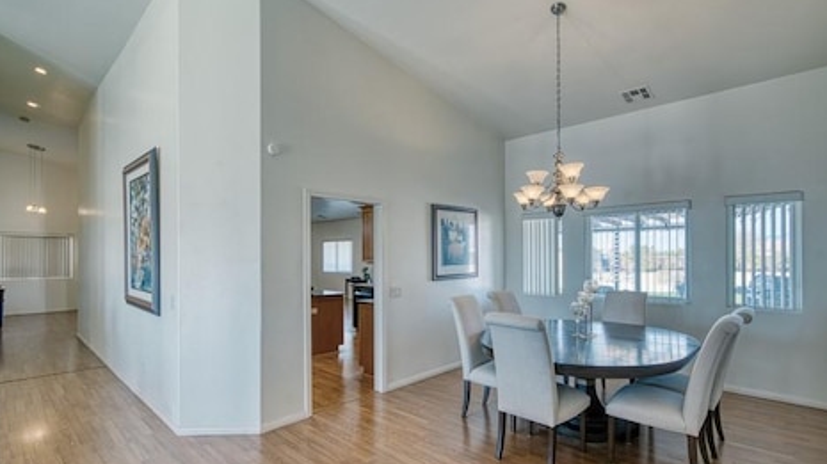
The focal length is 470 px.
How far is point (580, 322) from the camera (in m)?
3.869
